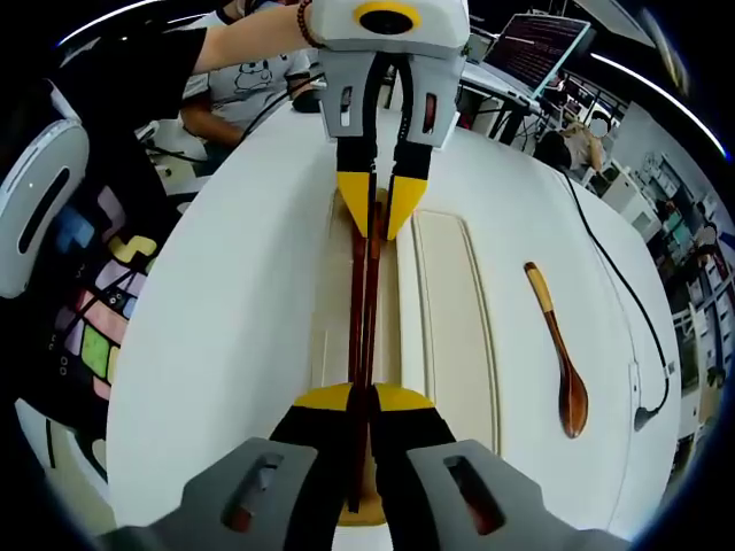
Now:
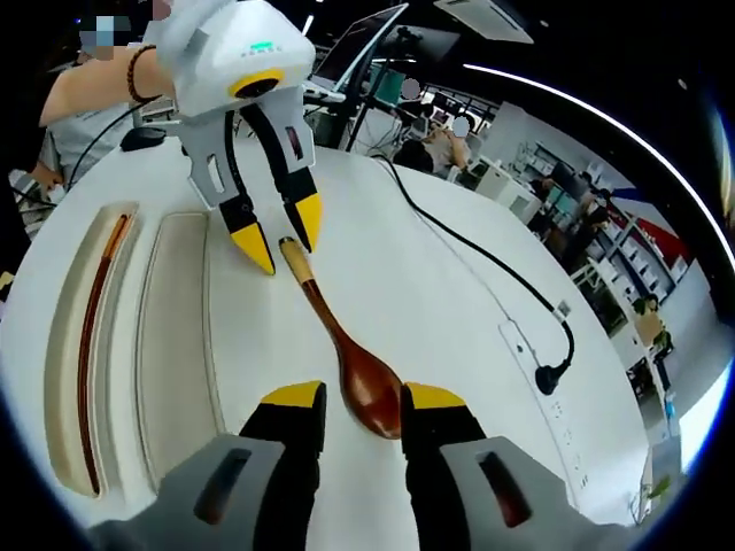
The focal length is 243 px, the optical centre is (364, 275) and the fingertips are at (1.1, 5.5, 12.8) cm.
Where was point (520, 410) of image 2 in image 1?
[616, 438]
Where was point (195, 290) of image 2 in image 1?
[471, 292]
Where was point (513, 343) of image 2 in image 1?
[633, 382]
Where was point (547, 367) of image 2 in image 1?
[644, 409]
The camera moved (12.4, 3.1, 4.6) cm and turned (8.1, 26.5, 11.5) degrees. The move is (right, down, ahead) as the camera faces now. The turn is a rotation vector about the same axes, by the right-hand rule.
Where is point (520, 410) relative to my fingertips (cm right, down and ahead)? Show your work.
In image 1: (616, 438)
Lens distortion: too large to triangulate
Depth: about 16.7 cm
Right of the camera: about 14.8 cm
Down from the camera: about 12.8 cm
Offset = (right, down, depth) - fingertips = (14.8, 12.8, 16.7) - (1.1, 5.5, 12.8) = (13.7, 7.3, 3.9) cm
Is that point where the fingertips would close? no
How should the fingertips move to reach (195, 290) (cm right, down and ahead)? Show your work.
In image 1: (471, 292)
Lens distortion: too large to triangulate
Depth: about 14.3 cm
Right of the camera: about -12.0 cm
Down from the camera: about 1.1 cm
Offset = (right, down, depth) - fingertips = (-12.0, 1.1, 14.3) - (1.1, 5.5, 12.8) = (-13.1, -4.4, 1.5) cm
Is that point where the fingertips would close? no
